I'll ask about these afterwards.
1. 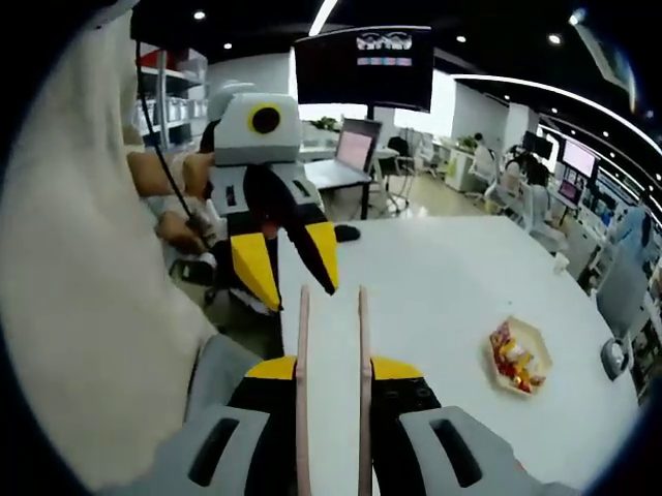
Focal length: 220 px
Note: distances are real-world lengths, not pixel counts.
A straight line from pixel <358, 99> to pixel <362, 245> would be 58 centimetres long.
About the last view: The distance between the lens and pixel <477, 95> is 362 centimetres.
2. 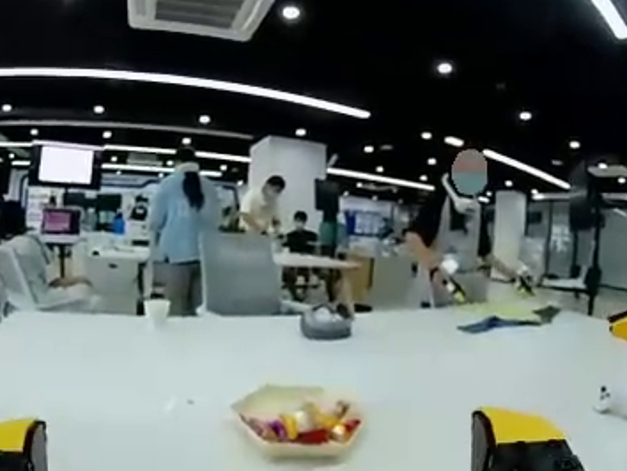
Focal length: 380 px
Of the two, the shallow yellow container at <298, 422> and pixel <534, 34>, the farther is pixel <534, 34>.
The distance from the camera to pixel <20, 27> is 220 centimetres.
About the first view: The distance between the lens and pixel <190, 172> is 19 centimetres.
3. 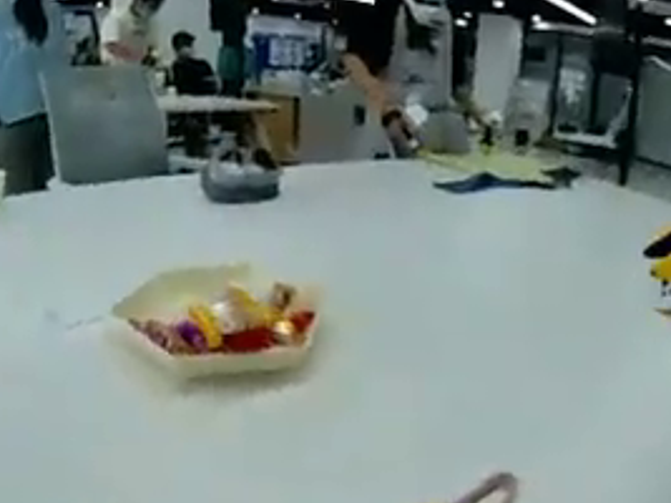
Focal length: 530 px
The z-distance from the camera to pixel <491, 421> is 43 centimetres.
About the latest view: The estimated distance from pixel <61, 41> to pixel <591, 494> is 245 centimetres.
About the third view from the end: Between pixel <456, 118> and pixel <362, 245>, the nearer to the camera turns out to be pixel <362, 245>.
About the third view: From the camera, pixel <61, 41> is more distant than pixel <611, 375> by 150 centimetres.
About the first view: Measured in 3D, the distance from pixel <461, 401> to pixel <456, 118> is 599 centimetres.
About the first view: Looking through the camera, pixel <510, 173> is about 172 centimetres away.
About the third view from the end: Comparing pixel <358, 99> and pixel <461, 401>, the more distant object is pixel <358, 99>.
